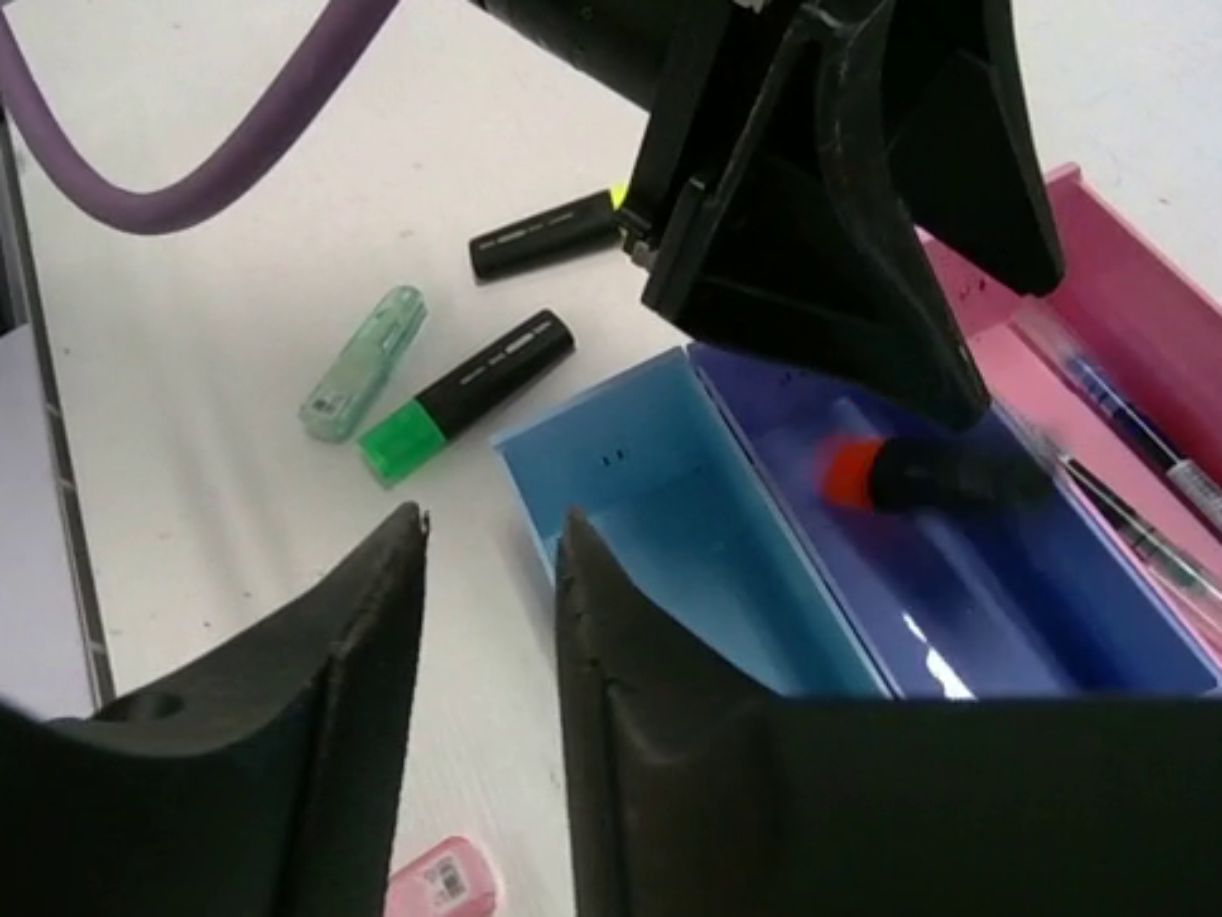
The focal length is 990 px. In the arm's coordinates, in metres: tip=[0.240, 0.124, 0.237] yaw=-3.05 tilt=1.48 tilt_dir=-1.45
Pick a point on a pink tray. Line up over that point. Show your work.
Pink tray: at (1177, 354)
Spot straight below the gripper: (679, 827)
Error right in the image ≈ 0.181 m
Error up in the image ≈ 0.130 m
Image right, in the arm's axes = (cos(yaw), sin(yaw)) = (cos(-3.05), sin(-3.05)) = (-0.996, -0.091)
Image up, in the arm's axes = (-sin(yaw), cos(yaw)) = (0.091, -0.996)
Move = error right × image right + error up × image up = 0.181 × (-0.996, -0.091) + 0.130 × (0.091, -0.996) = (-0.168, -0.146) m
Target = tip + move = (0.240, 0.124) + (-0.168, -0.146) = (0.072, -0.022) m
Distance to move = √((-0.168)² + (-0.146)²) = 0.223 m
Lined up before the move (within 0.02 m)? 0.223 ≥ 0.02, so no
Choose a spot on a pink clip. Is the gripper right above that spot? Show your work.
Pink clip: at (443, 890)
Spot straight below the gripper: (679, 827)
Error right in the image ≈ -0.080 m
Error up in the image ≈ -0.019 m
Image right, in the arm's axes = (cos(yaw), sin(yaw)) = (cos(-3.05), sin(-3.05)) = (-0.996, -0.091)
Image up, in the arm's axes = (-sin(yaw), cos(yaw)) = (0.091, -0.996)
Move = error right × image right + error up × image up = -0.080 × (-0.996, -0.091) + (-0.019) × (0.091, -0.996) = (0.078, 0.026) m
Target = tip + move = (0.240, 0.124) + (0.078, 0.026) = (0.318, 0.150) m
Distance to move = √(0.078² + 0.026²) = 0.082 m
Lined up (within 0.02 m)? 0.082 ≥ 0.02, so no
